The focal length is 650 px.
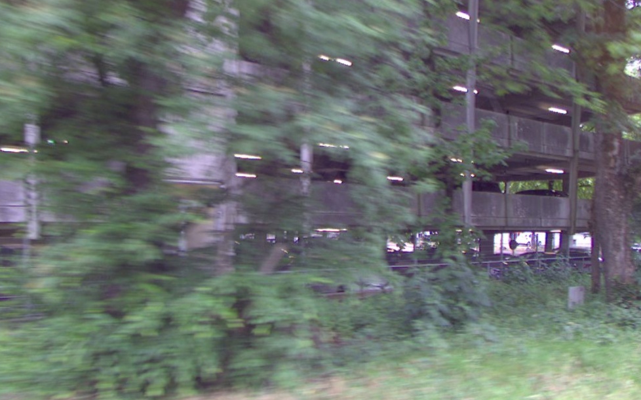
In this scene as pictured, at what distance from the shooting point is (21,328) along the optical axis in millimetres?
5967

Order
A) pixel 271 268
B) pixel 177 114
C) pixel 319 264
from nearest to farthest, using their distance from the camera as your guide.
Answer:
pixel 177 114 < pixel 271 268 < pixel 319 264

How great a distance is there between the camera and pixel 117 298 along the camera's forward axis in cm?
600

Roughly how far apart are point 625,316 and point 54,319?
9519mm

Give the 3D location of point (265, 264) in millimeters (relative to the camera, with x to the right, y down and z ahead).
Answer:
(-549, 617, 6376)

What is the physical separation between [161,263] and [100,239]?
1.09 metres

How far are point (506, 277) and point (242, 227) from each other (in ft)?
64.0

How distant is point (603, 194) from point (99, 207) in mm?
10322

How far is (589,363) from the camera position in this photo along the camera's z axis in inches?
294

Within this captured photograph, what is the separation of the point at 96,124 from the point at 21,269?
1540 mm

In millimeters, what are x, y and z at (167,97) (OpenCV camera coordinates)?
(-1221, -784, 5191)

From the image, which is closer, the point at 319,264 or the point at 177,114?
the point at 177,114

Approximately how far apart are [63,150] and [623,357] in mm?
6424

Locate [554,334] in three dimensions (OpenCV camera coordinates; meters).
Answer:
(3.51, 1.97, 9.93)

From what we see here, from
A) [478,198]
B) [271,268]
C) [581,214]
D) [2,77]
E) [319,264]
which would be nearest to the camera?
[2,77]

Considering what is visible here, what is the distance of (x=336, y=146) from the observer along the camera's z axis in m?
5.14

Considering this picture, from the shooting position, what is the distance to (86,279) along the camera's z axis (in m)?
6.74

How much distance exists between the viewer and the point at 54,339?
6427mm

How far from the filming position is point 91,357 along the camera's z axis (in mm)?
5931

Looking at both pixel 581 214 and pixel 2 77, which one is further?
pixel 581 214

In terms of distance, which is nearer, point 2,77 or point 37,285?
point 2,77

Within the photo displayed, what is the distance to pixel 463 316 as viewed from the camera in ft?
40.0

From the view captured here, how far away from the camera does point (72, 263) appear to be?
588 cm
